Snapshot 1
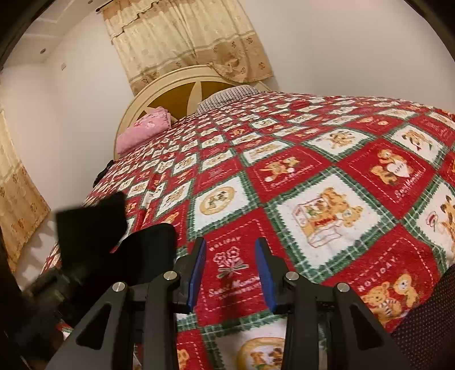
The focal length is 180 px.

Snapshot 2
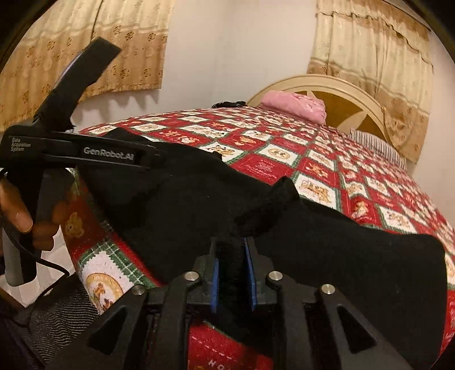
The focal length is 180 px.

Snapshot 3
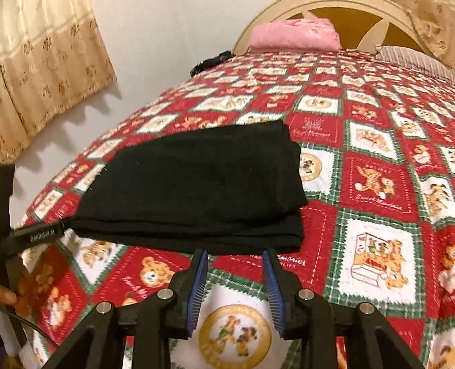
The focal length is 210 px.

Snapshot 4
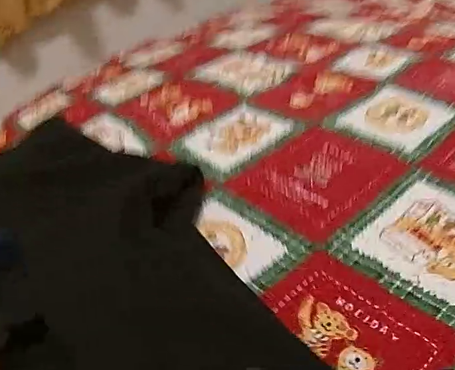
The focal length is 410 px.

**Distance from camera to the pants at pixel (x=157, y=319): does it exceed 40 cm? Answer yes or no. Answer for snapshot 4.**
no

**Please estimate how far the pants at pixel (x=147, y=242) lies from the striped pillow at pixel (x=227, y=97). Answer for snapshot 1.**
Approximately 148.3 cm.

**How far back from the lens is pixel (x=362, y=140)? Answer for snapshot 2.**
Looks like 109.4 cm.

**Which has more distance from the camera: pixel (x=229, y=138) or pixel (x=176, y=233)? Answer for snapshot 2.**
Pixel (x=229, y=138), by depth.

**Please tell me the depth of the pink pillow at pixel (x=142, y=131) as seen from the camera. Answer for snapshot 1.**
It's about 138.5 cm away.

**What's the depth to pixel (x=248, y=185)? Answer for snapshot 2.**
I'd estimate 19.0 cm.

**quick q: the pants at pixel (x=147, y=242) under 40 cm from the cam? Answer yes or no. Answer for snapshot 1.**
yes

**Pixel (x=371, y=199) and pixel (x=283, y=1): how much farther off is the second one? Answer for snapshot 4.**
About 55.7 cm further away.

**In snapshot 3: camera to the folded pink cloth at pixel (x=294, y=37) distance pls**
About 97.2 cm from the camera.

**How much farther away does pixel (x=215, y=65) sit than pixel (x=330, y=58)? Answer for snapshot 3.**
Depth difference is 63.2 cm.

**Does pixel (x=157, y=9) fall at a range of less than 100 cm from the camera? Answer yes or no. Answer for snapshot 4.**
no

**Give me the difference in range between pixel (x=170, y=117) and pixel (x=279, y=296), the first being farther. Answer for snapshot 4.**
My estimate is 21.3 cm.

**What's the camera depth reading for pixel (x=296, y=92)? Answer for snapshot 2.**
Its depth is about 149.0 cm.

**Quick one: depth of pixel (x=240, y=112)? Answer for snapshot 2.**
It's 90.1 cm away.

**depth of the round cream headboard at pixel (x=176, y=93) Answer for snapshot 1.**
It's about 160.6 cm away.

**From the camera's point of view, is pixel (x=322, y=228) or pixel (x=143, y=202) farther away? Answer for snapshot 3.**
Pixel (x=143, y=202) is more distant.

